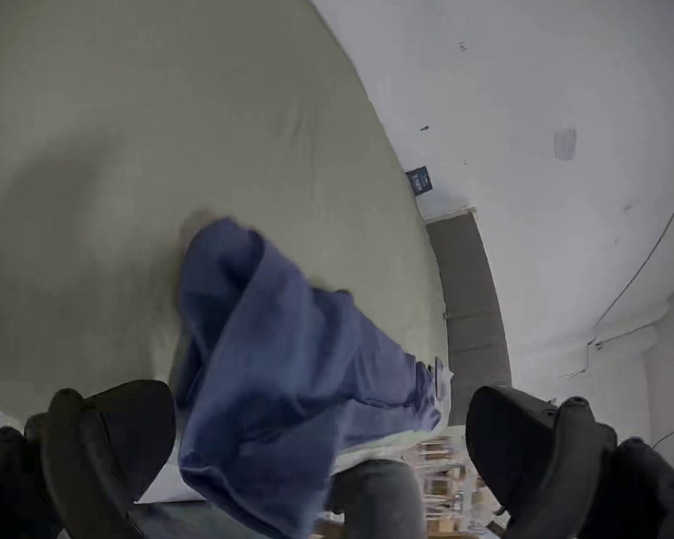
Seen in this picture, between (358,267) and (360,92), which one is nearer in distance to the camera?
(358,267)

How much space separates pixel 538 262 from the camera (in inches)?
73.46

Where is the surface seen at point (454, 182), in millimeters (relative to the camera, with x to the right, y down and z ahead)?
(662, -483, 1372)

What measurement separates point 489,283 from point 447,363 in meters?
0.443

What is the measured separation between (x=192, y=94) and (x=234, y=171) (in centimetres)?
7.1

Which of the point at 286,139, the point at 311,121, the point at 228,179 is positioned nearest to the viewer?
the point at 228,179

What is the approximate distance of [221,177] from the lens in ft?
0.582

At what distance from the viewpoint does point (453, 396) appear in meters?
1.005

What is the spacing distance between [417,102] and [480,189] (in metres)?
0.671

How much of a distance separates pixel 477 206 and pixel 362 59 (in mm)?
1095

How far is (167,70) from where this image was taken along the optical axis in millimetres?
133

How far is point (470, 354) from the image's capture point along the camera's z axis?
41.90 inches

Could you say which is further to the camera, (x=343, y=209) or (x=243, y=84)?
(x=343, y=209)

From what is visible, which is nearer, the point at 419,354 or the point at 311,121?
the point at 311,121

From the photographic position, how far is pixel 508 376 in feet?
3.110

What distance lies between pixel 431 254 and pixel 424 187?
1.342 ft

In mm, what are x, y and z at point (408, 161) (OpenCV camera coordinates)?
(371, -553, 1286)

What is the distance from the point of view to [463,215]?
57.56 inches

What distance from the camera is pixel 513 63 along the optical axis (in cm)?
76.4

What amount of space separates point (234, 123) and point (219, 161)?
0.048 meters

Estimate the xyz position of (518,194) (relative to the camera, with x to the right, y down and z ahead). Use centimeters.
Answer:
(111.6, -44.6, 138.3)

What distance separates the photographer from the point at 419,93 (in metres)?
0.970

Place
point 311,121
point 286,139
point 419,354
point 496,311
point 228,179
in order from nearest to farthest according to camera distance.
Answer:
point 228,179, point 286,139, point 311,121, point 419,354, point 496,311
